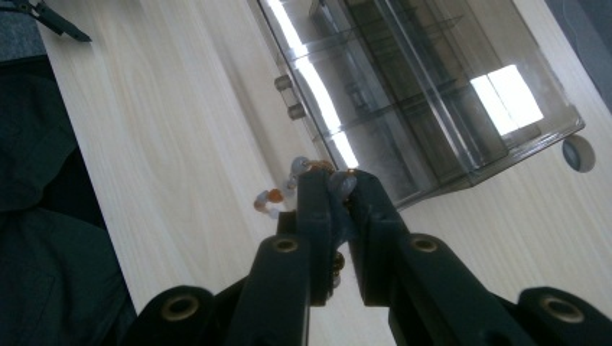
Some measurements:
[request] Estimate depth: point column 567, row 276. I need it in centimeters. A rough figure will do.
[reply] I'd estimate 35 centimeters.
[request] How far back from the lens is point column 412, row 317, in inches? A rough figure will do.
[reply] About 3 inches.
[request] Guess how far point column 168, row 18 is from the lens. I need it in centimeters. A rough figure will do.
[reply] Depth: 32 centimeters.
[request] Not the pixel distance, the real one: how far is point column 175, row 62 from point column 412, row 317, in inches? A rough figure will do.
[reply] They're about 13 inches apart.
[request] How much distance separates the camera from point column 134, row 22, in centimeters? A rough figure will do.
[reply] Point column 134, row 22 sits about 31 centimeters away.
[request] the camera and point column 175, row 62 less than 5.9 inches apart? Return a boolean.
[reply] false
